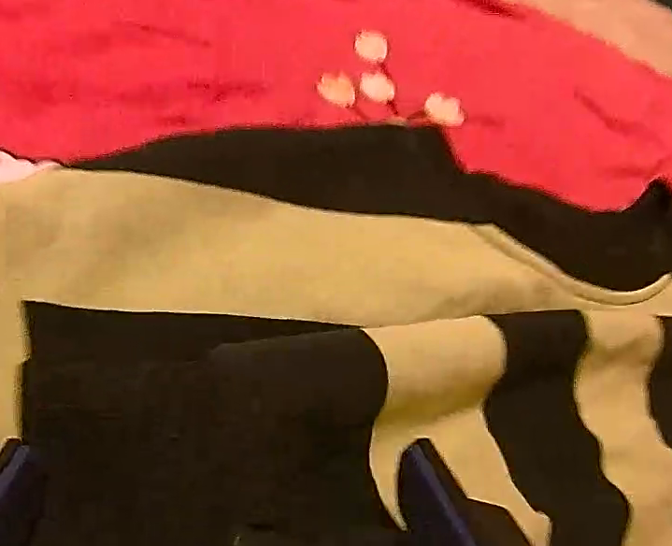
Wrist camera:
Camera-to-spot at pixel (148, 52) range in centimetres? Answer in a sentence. The distance from the camera to the spot at pixel (148, 52) is 20.4 centimeters.
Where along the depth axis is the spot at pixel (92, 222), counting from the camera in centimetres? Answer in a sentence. The camera sees the spot at pixel (92, 222) at a depth of 14.9 centimeters.
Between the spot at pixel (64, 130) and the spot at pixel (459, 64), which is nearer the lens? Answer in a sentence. Between the spot at pixel (459, 64) and the spot at pixel (64, 130), the one that comes first in depth is the spot at pixel (64, 130).
